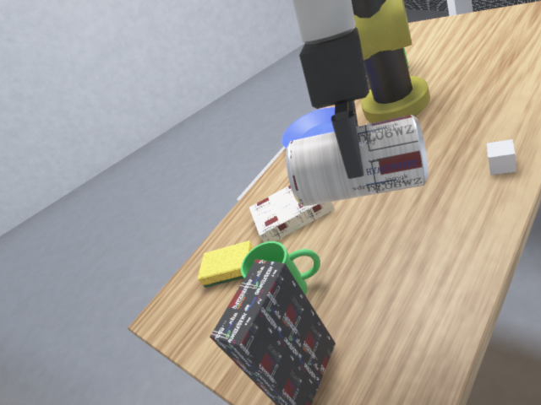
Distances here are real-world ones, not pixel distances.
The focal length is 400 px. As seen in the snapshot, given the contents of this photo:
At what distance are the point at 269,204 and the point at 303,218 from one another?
0.265 feet

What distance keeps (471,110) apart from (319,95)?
548 millimetres

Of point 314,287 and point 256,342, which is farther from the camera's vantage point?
point 314,287

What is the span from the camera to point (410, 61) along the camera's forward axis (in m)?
0.990

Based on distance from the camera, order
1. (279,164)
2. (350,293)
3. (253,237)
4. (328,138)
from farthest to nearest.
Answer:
(279,164), (253,237), (350,293), (328,138)

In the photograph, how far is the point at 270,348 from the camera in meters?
0.405

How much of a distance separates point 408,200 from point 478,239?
0.441ft

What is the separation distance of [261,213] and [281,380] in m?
0.358

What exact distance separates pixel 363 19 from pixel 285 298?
543 mm

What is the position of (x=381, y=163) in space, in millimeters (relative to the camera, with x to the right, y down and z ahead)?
(96, -34, 345)

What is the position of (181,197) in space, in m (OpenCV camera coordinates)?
(-0.605, -0.037, 2.755)

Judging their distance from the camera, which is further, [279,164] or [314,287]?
[279,164]

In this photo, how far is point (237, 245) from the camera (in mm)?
707

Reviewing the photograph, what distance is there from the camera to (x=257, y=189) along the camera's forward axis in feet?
2.820

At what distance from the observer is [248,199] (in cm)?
84.6

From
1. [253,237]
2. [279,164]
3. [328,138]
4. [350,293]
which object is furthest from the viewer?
[279,164]

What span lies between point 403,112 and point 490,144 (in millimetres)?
222

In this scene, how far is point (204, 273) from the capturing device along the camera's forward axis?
689 millimetres

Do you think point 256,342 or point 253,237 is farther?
point 253,237

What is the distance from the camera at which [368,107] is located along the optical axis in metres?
0.843

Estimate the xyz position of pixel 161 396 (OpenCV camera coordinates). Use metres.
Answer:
(-0.434, 0.776, 1.624)

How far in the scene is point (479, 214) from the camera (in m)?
0.567

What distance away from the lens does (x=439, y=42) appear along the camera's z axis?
99.7 cm
